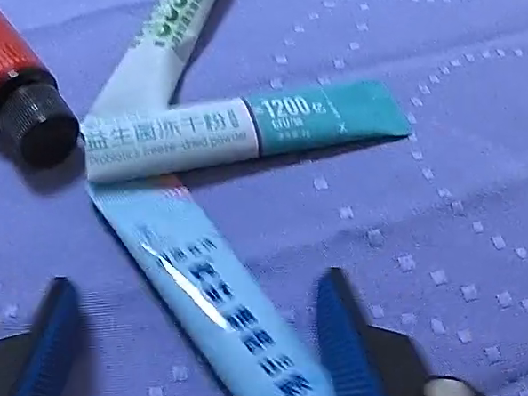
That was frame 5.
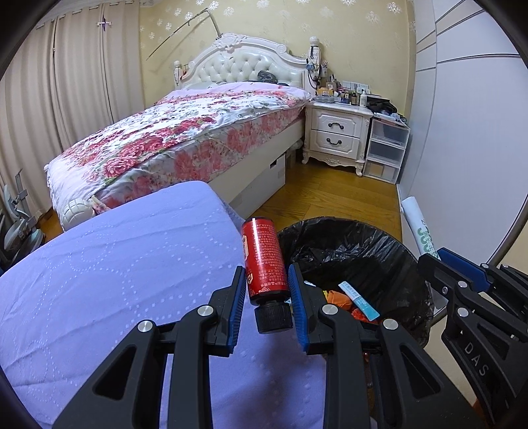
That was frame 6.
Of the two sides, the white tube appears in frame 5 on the left.
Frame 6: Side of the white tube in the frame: right.
